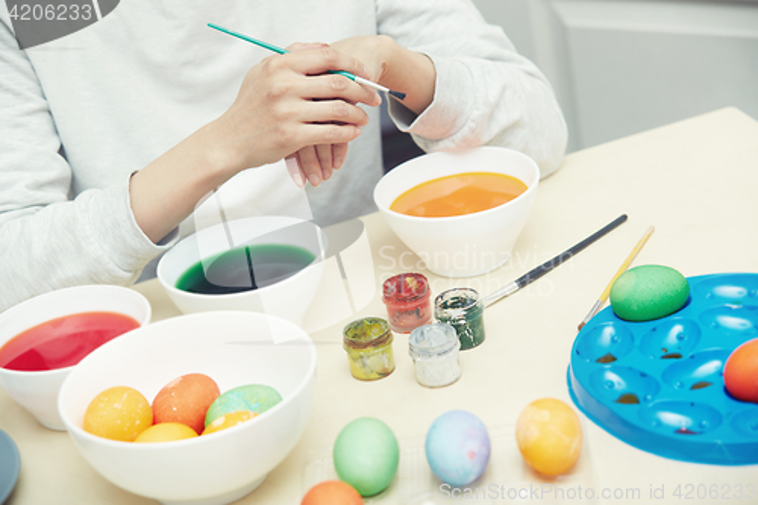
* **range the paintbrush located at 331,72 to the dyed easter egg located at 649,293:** 31.9 cm.
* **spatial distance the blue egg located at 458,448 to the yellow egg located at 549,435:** 5.7 cm.
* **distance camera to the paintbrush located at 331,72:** 74.1 cm.
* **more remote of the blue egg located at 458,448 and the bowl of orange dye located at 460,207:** The bowl of orange dye.
